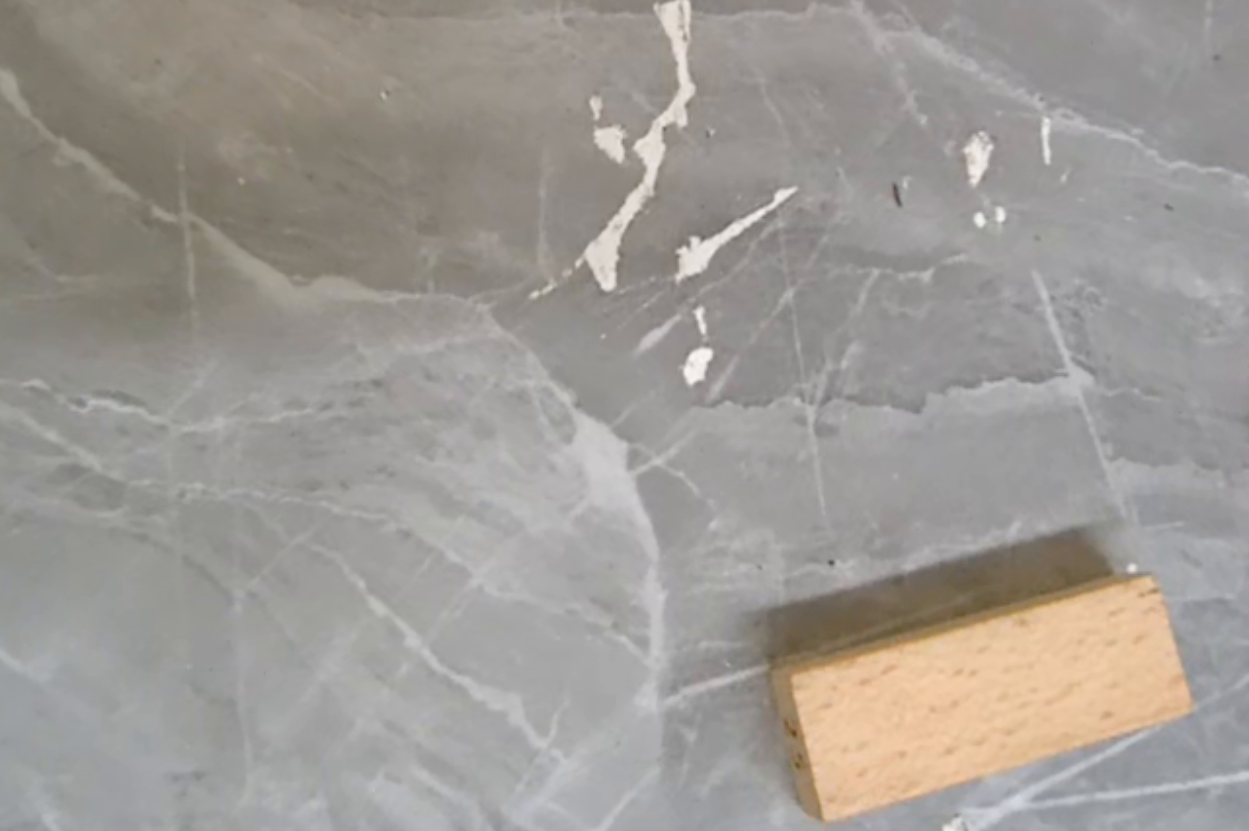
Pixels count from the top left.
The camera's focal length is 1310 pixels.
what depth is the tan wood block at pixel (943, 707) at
235mm from the camera.
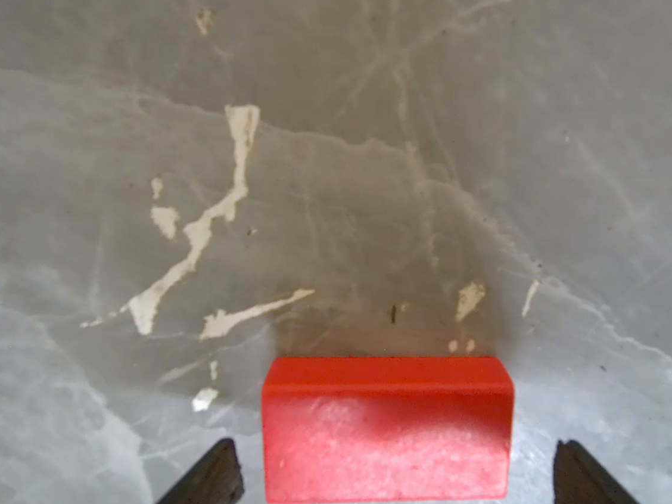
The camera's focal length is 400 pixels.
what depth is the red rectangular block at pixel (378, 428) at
95mm from the camera.
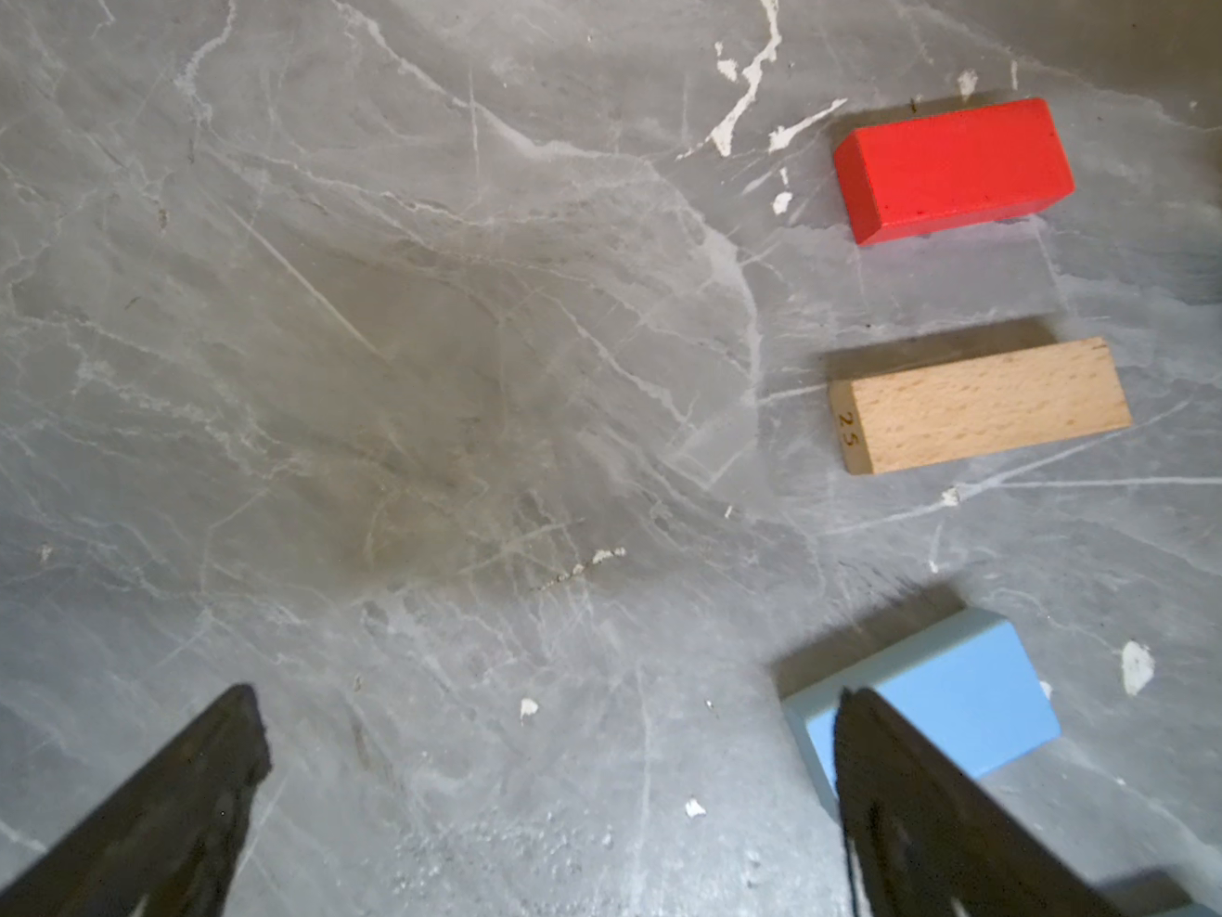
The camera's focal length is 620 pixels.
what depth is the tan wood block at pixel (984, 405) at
168mm from the camera.
